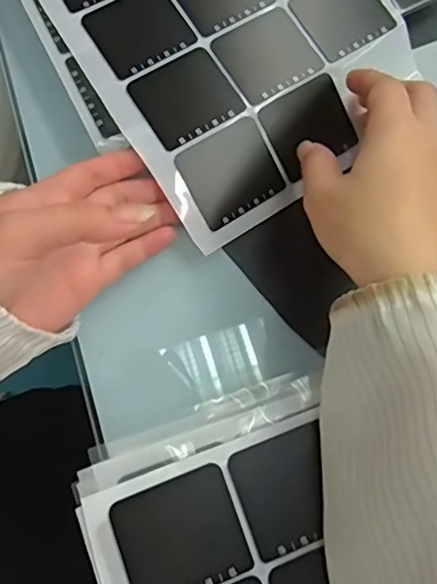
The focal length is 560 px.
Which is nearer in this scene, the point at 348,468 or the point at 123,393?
the point at 348,468

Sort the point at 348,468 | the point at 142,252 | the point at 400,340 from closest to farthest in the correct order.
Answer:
the point at 400,340 < the point at 348,468 < the point at 142,252

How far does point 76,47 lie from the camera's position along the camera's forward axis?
1.036ft

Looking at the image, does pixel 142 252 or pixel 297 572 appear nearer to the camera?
pixel 297 572

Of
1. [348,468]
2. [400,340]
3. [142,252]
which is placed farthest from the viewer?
[142,252]

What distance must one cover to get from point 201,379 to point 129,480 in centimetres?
7.8

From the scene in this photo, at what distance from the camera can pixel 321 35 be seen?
0.336 m

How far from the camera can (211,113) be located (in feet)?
1.033

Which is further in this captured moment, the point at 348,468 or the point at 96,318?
the point at 96,318

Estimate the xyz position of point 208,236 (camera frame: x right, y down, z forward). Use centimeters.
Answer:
(-0.6, -3.2, 32.3)

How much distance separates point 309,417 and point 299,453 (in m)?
0.018

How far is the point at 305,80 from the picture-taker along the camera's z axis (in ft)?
1.078

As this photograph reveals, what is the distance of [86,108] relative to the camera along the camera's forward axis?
1.032ft

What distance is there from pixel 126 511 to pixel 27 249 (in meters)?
0.130

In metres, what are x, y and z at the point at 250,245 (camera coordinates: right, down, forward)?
(0.023, -0.034, 0.400)

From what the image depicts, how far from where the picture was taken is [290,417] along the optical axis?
0.942 feet

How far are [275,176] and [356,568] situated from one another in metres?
0.202

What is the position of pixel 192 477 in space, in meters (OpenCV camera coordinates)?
(-0.013, 0.087, 0.277)

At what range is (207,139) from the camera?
31.6cm

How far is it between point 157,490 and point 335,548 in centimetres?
8.4

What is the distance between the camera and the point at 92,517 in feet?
0.881

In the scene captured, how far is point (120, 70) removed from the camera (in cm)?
31.3

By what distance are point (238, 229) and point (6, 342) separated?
145mm
